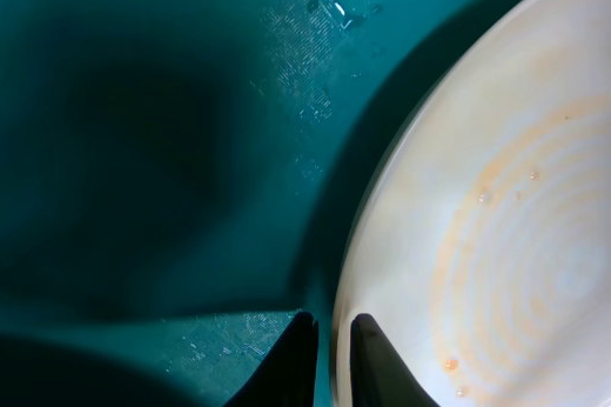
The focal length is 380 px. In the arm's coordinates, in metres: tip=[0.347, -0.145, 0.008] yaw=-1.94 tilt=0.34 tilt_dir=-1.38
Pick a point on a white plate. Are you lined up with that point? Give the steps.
White plate: pixel (544, 229)
Where the gripper would land: (323, 317)
Error right in the picture ≈ 0.069 m
Error up in the picture ≈ 0.017 m
Picture right, in the arm's axes = (cos(yaw), sin(yaw)) = (cos(-1.94), sin(-1.94)) = (-0.361, -0.933)
Picture up, in the arm's axes = (-sin(yaw), cos(yaw)) = (0.933, -0.361)
Move = error right × picture right + error up × picture up = 0.069 × (-0.361, -0.933) + 0.017 × (0.933, -0.361) = (-0.009, -0.071) m
New position = tip + move = (0.347, -0.145) + (-0.009, -0.071) = (0.338, -0.216) m
Distance to move = √((-0.009)² + (-0.071)²) = 0.072 m
Lined up (within 0.02 m)? 0.072 ≥ 0.02, so no
